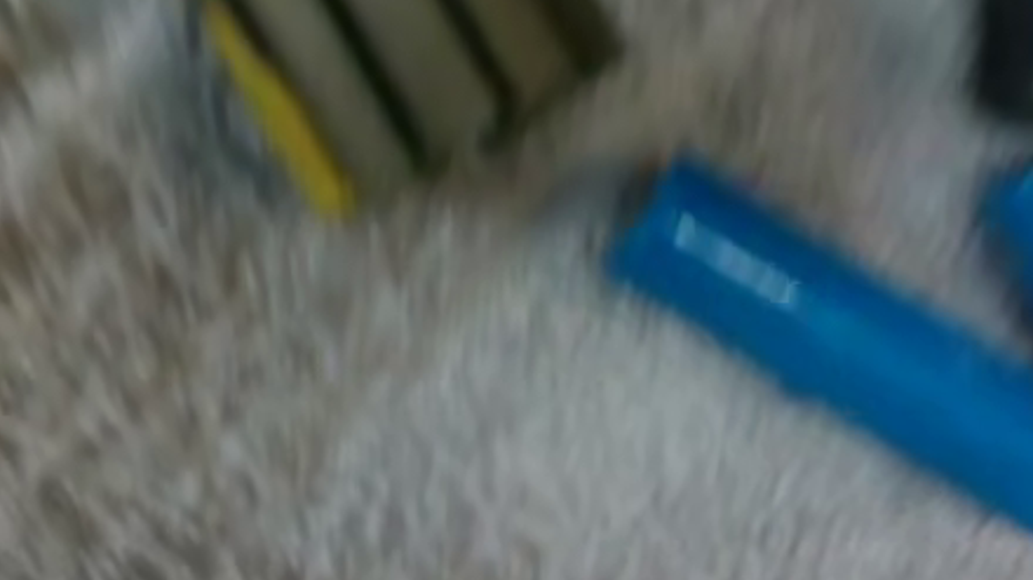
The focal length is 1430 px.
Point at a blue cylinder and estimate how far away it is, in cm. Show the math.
Pixel: (757, 282)
Edges: (836, 410), (905, 298)
Apparent size = √((905 - 836)² + (410 - 298)²) = 132 px
Actual size ≈ 1.6 cm
Depth = focal length · actual size / apparent size = 1430 · 1.6 / 132 = 17.3 cm
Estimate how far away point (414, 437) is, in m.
0.179
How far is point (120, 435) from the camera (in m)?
0.175
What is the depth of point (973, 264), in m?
0.184
